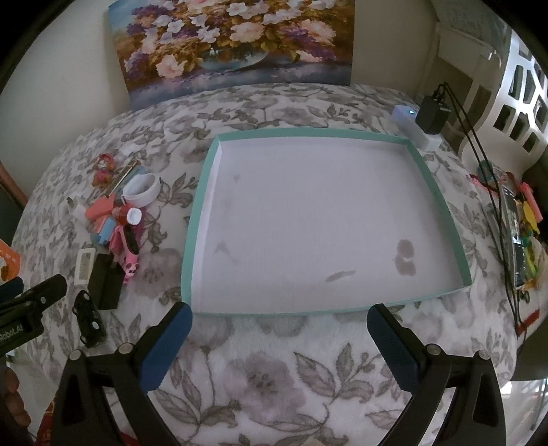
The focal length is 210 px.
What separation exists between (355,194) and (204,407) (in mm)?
281

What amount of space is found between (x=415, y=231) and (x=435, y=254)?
38mm

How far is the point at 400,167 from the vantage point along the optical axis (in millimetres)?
260

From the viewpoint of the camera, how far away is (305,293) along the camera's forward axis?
190 millimetres

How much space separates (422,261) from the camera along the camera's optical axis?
195 mm

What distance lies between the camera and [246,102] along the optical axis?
356 millimetres

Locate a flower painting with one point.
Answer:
(236, 40)

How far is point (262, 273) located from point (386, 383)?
16.4 cm

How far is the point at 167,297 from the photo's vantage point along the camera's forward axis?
19.3cm

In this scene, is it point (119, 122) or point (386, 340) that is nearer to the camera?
point (386, 340)

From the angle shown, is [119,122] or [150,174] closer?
[150,174]

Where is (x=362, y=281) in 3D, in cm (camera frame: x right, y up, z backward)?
(8.3, -3.9, -19.1)

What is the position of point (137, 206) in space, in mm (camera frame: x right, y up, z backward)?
(-185, 46, -232)

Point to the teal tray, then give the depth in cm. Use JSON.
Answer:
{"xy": [197, 212], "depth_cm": 20.9}

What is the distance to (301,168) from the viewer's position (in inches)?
10.15

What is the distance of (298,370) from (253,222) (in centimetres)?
15.5

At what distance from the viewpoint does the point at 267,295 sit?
0.625ft

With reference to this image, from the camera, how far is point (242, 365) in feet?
0.53

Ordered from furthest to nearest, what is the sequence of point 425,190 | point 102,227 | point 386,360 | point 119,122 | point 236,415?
point 119,122
point 425,190
point 102,227
point 236,415
point 386,360
